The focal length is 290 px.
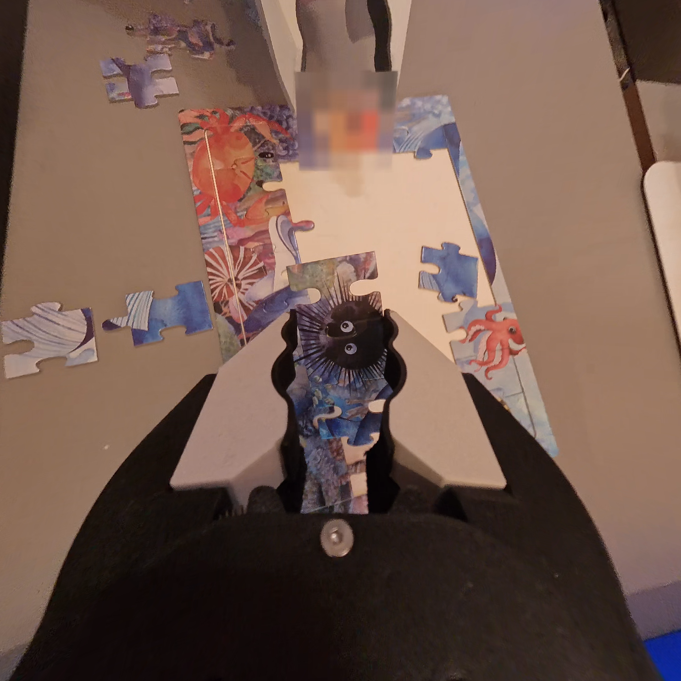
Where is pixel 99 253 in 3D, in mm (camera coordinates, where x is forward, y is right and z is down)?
(184, -156, -56)

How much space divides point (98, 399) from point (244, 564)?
0.590ft

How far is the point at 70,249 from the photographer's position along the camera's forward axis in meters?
0.18

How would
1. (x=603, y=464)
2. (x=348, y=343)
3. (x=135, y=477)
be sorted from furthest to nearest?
1. (x=603, y=464)
2. (x=348, y=343)
3. (x=135, y=477)

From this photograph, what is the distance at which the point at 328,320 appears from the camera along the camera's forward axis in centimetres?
15.4

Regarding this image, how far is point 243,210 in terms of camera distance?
0.667ft

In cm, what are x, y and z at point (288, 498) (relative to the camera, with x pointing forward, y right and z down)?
(17.6, -3.2, 9.8)

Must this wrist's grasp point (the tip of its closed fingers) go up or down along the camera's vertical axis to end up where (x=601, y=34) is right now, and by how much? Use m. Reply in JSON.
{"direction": "up", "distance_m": 0.292}

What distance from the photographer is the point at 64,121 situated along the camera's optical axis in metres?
0.19

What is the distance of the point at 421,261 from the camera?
0.22m

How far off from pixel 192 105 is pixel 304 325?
7.69 inches

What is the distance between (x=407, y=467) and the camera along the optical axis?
2.74 inches

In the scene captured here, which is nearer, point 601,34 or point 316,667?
point 316,667

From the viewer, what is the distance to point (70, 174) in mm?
189

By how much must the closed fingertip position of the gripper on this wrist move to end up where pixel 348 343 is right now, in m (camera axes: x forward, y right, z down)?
(0.001, 0.004, 0.017)

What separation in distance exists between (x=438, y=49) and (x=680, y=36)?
28.7 cm

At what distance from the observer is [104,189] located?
0.19m

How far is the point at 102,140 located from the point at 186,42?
103mm

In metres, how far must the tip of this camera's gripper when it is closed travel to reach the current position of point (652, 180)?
0.33

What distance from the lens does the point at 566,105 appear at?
0.870ft

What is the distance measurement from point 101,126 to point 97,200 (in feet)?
0.18

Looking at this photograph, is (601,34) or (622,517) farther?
(601,34)

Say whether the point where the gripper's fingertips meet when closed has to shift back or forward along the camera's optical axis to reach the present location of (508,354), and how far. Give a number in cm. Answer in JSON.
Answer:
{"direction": "forward", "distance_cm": 6.4}

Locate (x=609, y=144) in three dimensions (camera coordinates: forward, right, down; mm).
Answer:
(266, 250, -183)

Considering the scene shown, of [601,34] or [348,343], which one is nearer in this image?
[348,343]

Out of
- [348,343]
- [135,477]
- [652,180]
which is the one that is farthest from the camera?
[652,180]

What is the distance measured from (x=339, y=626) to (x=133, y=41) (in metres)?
0.35
